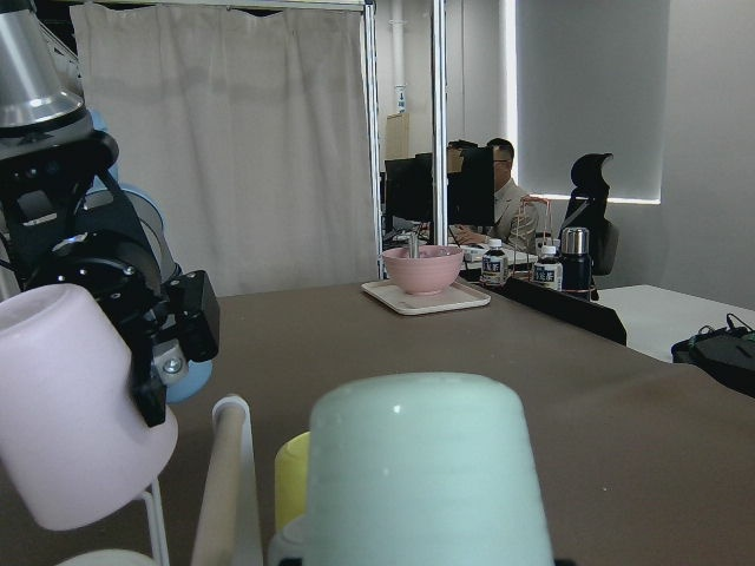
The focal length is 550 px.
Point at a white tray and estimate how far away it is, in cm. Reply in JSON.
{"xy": [460, 295], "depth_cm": 125.5}
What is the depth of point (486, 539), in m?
0.106
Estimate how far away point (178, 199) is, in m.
1.855
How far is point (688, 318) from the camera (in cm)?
135.6
